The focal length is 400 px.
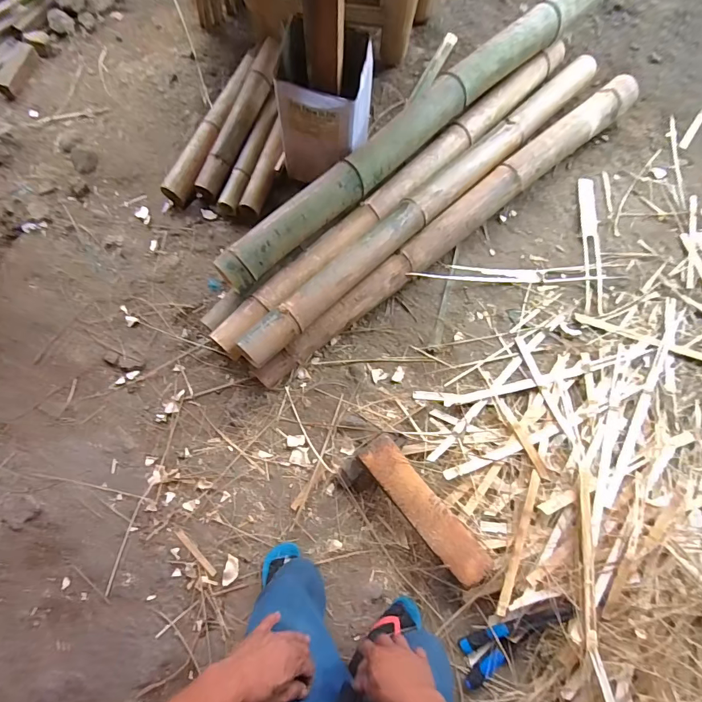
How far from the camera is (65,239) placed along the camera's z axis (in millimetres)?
1419

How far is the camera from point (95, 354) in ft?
4.112

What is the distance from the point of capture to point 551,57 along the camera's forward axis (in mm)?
1611

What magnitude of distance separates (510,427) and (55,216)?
172.1 cm

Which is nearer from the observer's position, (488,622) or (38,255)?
(488,622)

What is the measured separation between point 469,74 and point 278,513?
1.517 m

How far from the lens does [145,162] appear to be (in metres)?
1.546

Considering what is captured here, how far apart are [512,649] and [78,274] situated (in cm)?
176.8

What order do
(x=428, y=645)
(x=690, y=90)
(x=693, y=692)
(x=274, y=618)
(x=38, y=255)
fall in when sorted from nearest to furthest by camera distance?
1. (x=274, y=618)
2. (x=428, y=645)
3. (x=693, y=692)
4. (x=38, y=255)
5. (x=690, y=90)

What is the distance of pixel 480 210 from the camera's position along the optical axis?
134.0 cm

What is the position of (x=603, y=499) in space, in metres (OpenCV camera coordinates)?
(0.698, 0.418, 1.102)

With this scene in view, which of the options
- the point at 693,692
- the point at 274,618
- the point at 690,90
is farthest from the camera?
the point at 690,90

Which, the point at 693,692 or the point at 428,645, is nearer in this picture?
the point at 428,645

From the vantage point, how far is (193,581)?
1070 mm

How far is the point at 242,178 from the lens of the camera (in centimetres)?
144.0

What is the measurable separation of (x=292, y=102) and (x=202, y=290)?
2.015ft

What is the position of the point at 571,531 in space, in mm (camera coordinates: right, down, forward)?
(594, 493, 1060)

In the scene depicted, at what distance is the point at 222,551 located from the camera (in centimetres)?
107.6

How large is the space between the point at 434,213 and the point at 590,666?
4.292 ft

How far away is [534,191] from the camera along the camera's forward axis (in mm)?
1518

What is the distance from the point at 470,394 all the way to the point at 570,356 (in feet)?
1.185

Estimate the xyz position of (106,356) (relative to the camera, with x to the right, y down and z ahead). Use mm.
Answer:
(-791, 22, 1251)

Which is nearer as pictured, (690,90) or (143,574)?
(143,574)
